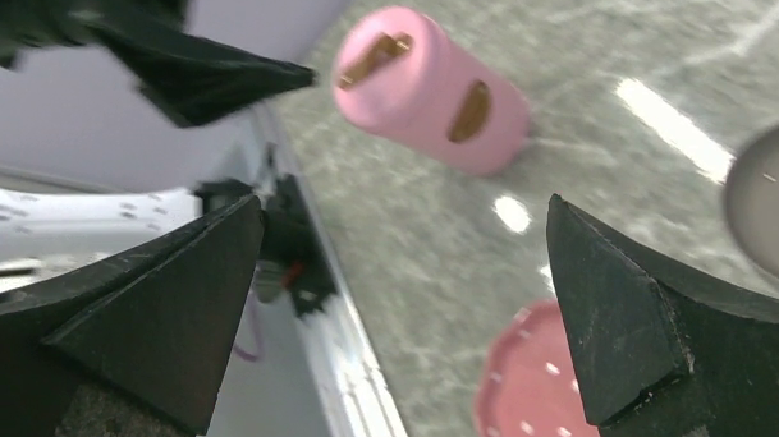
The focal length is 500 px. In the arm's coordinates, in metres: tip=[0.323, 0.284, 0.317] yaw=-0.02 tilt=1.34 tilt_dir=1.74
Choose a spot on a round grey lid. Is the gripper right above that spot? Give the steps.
Round grey lid: pixel (771, 187)
Spot straight below the gripper: (675, 298)
Error right in the picture ≈ 0.077 m
Error up in the picture ≈ 0.071 m
Picture right, in the arm's axes = (cos(yaw), sin(yaw)) = (cos(-0.02), sin(-0.02)) = (1.000, -0.020)
Picture up, in the arm's axes = (-sin(yaw), cos(yaw)) = (0.020, 1.000)
Move = error right × picture right + error up × picture up = 0.077 × (1.000, -0.020) + 0.071 × (0.020, 1.000) = (0.078, 0.069) m
Target = tip + move = (0.323, 0.284) + (0.078, 0.069) = (0.401, 0.353) m
Length of the move = √(0.078² + 0.069²) = 0.104 m
Lined up (within 0.02 m)? 0.104 ≥ 0.02, so no
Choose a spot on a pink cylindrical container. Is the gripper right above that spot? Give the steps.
Pink cylindrical container: pixel (407, 84)
Spot straight below the gripper: (675, 298)
Error right in the picture ≈ -0.121 m
Error up in the picture ≈ 0.151 m
Picture right, in the arm's axes = (cos(yaw), sin(yaw)) = (cos(-0.02), sin(-0.02)) = (1.000, -0.020)
Picture up, in the arm's axes = (-sin(yaw), cos(yaw)) = (0.020, 1.000)
Move = error right × picture right + error up × picture up = -0.121 × (1.000, -0.020) + 0.151 × (0.020, 1.000) = (-0.118, 0.153) m
Target = tip + move = (0.323, 0.284) + (-0.118, 0.153) = (0.205, 0.437) m
Length of the move = √((-0.118)² + 0.153²) = 0.193 m
Lined up (within 0.02 m)? 0.193 ≥ 0.02, so no
